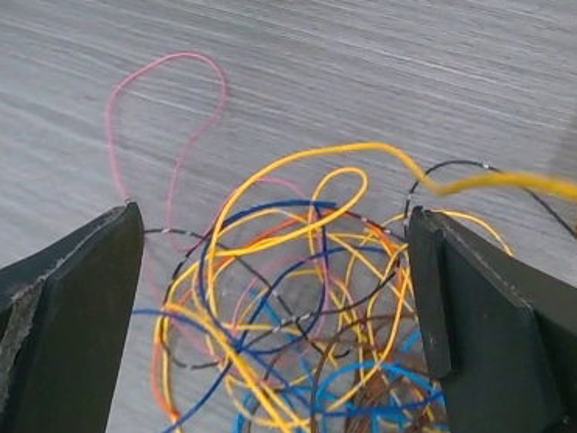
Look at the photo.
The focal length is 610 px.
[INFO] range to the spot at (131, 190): 13.6 inches.
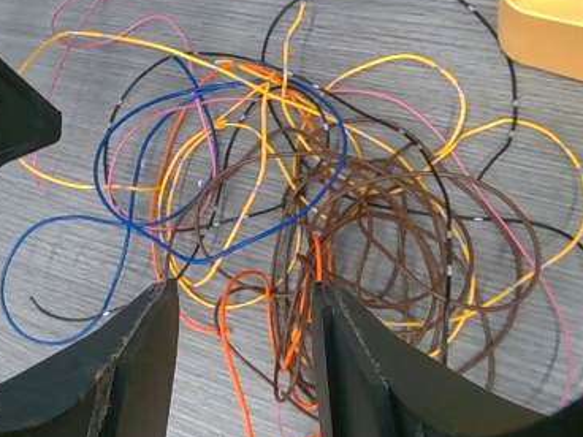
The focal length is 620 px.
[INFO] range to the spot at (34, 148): 9.0 inches.
